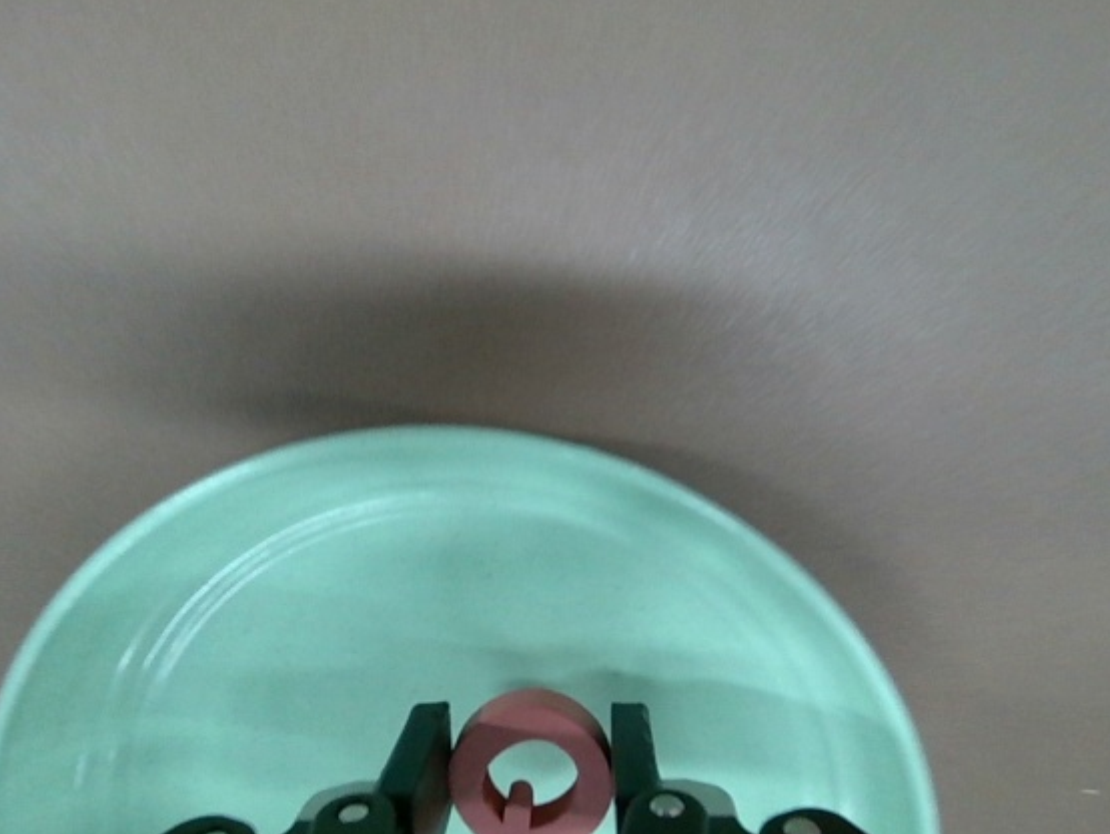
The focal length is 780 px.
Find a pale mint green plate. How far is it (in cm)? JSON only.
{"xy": [235, 660], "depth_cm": 16.8}
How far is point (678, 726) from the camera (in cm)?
17.0
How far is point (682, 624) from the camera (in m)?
0.164
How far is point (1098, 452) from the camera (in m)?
0.161
